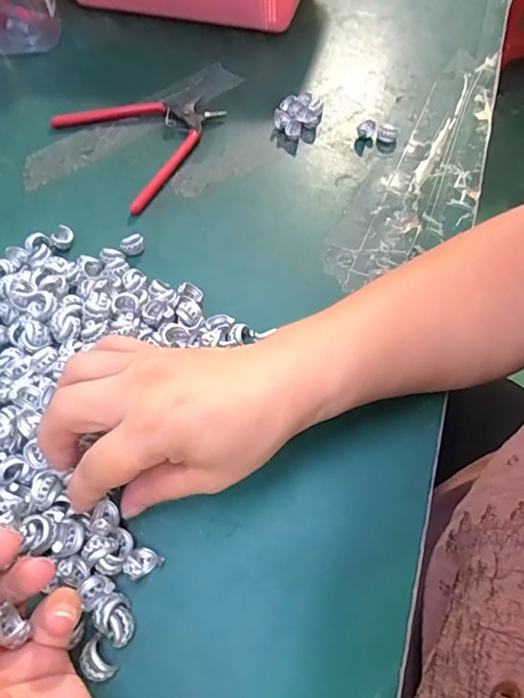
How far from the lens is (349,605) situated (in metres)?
0.25

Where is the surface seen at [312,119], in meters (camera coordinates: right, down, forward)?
(0.044, -0.203, 0.441)

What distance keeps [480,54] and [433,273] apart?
0.37 m

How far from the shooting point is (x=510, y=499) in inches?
8.17

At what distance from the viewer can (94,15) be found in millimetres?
534

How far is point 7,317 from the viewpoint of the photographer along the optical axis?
1.059ft

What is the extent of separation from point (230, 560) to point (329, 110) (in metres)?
0.39

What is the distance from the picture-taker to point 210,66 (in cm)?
49.0

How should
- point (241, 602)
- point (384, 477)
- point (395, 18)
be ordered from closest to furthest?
point (241, 602), point (384, 477), point (395, 18)

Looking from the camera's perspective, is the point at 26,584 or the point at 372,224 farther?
the point at 372,224

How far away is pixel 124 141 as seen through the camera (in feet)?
1.43

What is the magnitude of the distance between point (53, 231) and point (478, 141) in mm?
368

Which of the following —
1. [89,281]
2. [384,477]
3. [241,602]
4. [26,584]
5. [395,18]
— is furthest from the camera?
[395,18]

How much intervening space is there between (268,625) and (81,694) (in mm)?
89

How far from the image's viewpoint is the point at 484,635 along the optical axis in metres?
0.18

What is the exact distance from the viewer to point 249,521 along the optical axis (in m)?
0.27

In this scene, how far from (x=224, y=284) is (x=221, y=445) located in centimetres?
16.0

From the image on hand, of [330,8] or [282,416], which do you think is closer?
[282,416]

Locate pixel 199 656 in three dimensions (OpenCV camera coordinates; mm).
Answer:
(-30, 147, 239)

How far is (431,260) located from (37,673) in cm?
28.2

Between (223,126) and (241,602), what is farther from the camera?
(223,126)

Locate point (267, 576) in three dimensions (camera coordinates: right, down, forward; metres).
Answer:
(0.003, 0.117, 0.256)

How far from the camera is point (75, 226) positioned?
375mm
